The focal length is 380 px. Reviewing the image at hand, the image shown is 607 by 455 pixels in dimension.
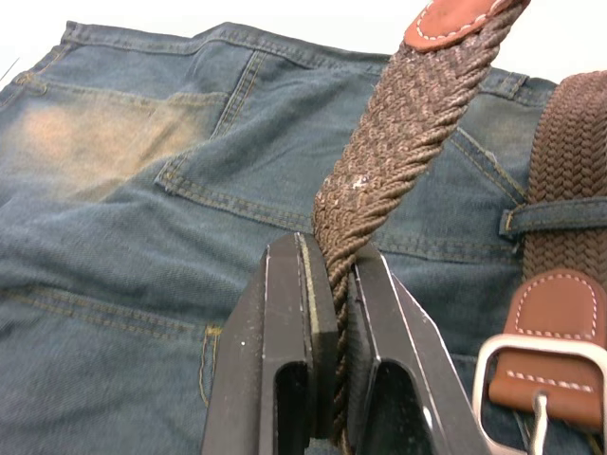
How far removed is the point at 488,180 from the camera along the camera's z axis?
7.80 inches

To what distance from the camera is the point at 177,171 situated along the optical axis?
23.8 cm

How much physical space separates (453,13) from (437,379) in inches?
2.84

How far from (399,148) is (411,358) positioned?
0.129 ft

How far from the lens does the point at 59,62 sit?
0.348 m

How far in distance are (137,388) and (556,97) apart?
25.3cm

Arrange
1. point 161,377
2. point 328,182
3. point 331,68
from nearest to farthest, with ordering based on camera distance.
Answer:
point 328,182 < point 161,377 < point 331,68

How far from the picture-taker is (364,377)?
0.061 metres

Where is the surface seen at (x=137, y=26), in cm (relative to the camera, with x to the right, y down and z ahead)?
(-16.6, -20.1, 37.7)

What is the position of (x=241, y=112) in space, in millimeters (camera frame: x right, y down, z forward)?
(-43, -81, 270)

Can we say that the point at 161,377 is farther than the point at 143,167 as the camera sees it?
No

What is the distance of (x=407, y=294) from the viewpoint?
0.221 ft

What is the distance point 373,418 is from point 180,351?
134 mm

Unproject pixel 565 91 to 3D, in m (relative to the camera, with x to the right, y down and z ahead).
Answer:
(0.138, -0.070, 0.193)

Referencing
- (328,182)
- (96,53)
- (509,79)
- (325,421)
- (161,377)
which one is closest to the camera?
(325,421)

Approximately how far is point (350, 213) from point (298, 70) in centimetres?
24.9

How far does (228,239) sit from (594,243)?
0.167 metres

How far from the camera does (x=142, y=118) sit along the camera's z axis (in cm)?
28.5

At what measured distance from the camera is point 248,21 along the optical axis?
1.167ft

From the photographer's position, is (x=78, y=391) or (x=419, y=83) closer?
(x=419, y=83)

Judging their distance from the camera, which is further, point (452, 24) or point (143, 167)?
point (143, 167)

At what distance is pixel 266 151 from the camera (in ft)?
0.807

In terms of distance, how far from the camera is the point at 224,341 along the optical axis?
0.061 m
